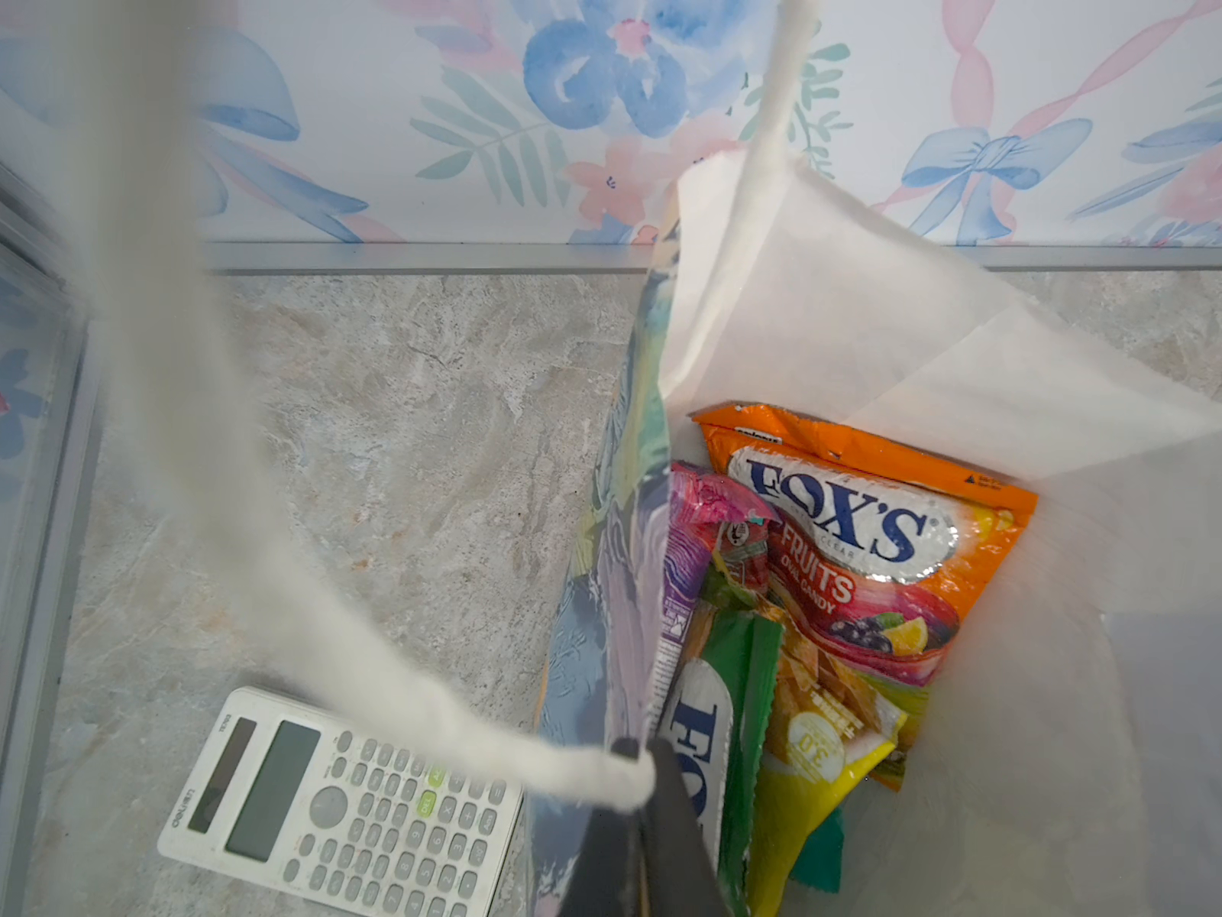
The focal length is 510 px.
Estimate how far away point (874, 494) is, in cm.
19.8
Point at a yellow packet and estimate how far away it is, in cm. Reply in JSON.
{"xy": [835, 724], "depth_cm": 16.8}
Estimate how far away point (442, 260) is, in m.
0.39
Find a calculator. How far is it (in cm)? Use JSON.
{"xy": [311, 810], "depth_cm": 26.8}
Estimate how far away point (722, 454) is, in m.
0.24
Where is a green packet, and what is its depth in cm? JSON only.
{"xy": [718, 708], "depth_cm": 16.0}
